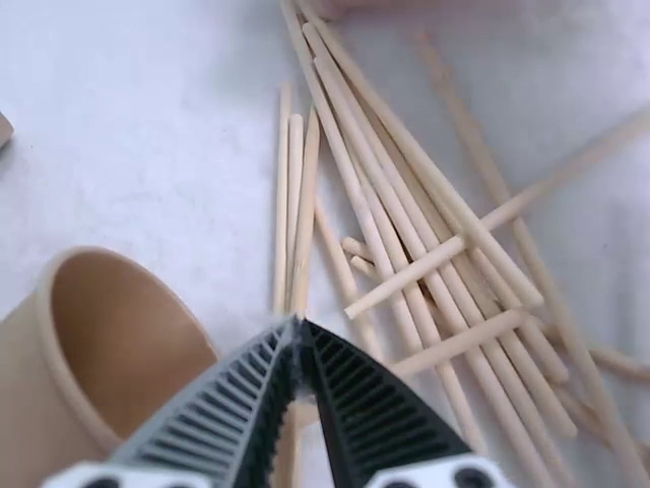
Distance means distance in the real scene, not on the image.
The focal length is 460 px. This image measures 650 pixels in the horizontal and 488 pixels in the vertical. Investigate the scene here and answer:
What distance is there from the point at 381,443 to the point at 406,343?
0.209ft

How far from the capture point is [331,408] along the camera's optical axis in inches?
3.78

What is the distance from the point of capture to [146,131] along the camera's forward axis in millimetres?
204

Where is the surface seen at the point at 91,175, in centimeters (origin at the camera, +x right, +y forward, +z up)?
(-10.2, 20.0, 3.0)

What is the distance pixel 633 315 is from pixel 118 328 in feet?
0.545

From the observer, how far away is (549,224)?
0.160m

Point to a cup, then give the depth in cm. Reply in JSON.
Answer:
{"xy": [92, 337], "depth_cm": 14.8}

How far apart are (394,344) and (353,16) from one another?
145mm

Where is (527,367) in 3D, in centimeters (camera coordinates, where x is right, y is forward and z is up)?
(6.1, 13.9, -3.7)

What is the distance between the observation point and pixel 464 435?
5.43 inches

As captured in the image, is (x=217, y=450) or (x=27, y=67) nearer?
(x=217, y=450)

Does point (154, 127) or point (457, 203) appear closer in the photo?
point (457, 203)

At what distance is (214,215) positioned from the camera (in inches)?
7.23

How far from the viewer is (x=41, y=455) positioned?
10.1cm

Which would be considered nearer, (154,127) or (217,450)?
(217,450)

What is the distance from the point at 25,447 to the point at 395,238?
118 mm

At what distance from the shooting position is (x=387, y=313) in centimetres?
15.8

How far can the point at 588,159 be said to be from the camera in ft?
0.545
